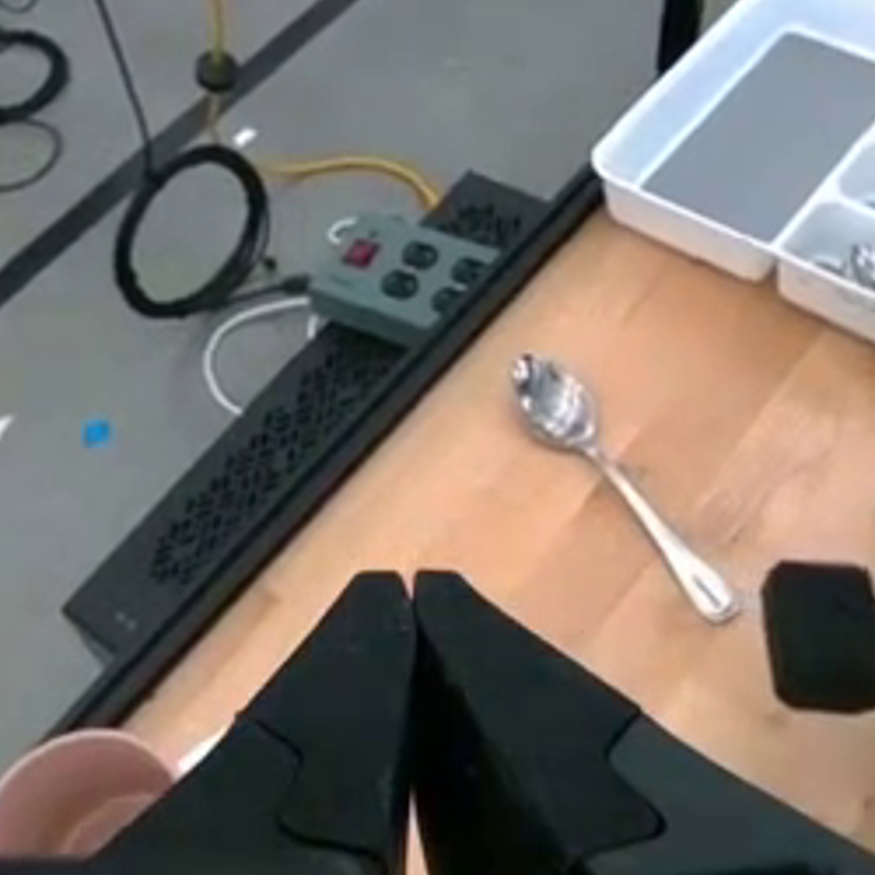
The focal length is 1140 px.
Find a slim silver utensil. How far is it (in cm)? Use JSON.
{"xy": [558, 404], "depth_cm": 62.7}
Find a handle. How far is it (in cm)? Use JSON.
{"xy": [705, 589], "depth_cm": 57.0}
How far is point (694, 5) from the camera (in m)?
0.821
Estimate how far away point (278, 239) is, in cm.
192.8
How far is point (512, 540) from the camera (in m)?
0.607
